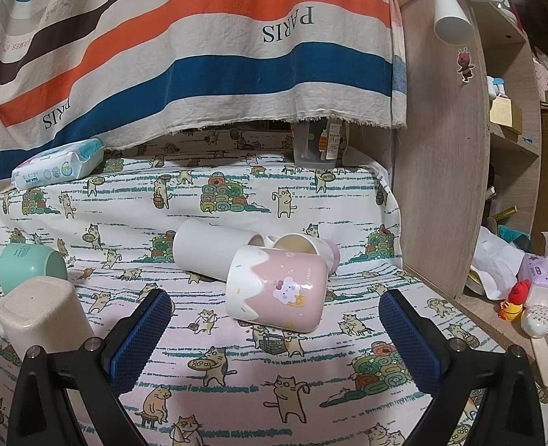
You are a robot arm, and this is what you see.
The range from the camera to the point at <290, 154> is 493 millimetres.
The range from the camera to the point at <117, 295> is 288 millimetres.
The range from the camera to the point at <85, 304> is 255 millimetres.
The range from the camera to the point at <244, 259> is 240 millimetres.
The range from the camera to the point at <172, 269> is 373 millimetres.
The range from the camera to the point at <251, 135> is 523 millimetres.
